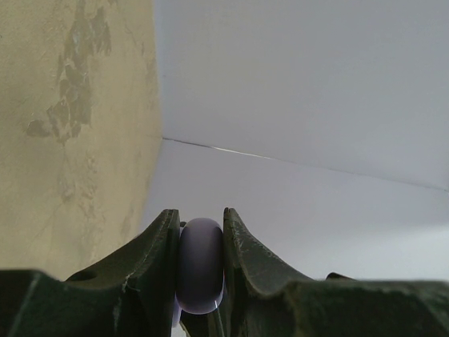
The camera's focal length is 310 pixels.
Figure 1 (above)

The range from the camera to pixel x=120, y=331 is 5.5 centimetres.
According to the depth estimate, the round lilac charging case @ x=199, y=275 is 12.8 centimetres from the camera.
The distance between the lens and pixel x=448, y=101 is 65.9 centimetres.
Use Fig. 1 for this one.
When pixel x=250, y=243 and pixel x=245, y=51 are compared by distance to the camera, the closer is pixel x=250, y=243.
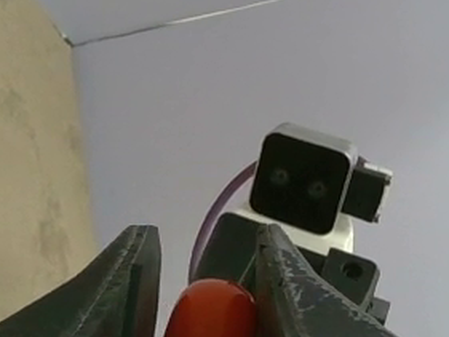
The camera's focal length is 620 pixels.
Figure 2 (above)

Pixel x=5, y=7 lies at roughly 63.2 centimetres from the camera.
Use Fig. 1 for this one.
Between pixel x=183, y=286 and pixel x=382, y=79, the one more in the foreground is pixel x=183, y=286.
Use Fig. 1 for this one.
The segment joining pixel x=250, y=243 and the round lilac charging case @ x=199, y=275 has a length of 4.0 centimetres.
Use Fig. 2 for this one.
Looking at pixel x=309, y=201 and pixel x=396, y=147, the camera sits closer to pixel x=309, y=201.
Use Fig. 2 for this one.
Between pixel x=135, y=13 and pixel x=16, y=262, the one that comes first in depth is pixel x=16, y=262.
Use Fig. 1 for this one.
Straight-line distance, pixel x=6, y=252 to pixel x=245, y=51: 51.8 centimetres.
